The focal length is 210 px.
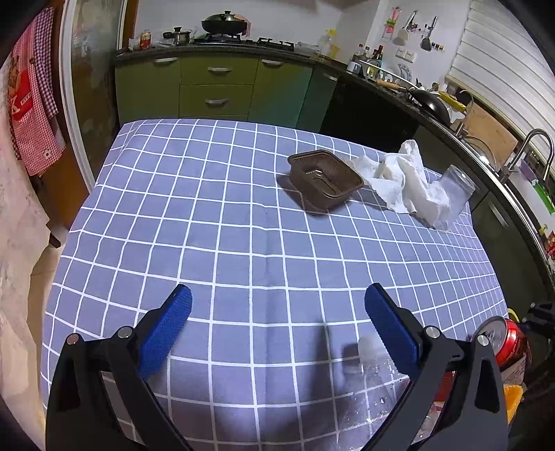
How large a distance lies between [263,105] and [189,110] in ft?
1.577

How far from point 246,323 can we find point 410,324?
0.097 m

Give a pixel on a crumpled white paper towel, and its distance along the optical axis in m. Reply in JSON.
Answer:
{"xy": [406, 180], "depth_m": 0.248}

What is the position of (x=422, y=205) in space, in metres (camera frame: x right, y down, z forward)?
(0.196, -0.031, 0.235)

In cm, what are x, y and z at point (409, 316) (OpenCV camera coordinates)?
(5.9, 3.8, 7.5)

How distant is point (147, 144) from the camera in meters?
0.201

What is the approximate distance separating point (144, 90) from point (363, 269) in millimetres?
1338

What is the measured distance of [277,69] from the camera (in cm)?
106.7

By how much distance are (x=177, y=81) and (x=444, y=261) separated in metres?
1.357

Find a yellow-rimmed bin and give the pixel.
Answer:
(517, 316)

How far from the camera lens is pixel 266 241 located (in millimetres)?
172

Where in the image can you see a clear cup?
[451, 197]

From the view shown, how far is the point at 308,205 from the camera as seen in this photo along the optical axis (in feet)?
0.690

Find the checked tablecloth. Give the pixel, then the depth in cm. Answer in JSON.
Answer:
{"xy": [225, 215], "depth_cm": 18.1}

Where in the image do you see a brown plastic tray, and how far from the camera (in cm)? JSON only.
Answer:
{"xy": [326, 178], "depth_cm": 24.7}

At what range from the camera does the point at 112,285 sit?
11.8cm

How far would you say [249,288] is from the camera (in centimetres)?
14.4

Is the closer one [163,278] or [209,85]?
[163,278]

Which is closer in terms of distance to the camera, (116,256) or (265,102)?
(116,256)

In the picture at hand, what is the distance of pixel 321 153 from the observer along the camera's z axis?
0.236 m

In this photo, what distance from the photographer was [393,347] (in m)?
0.072
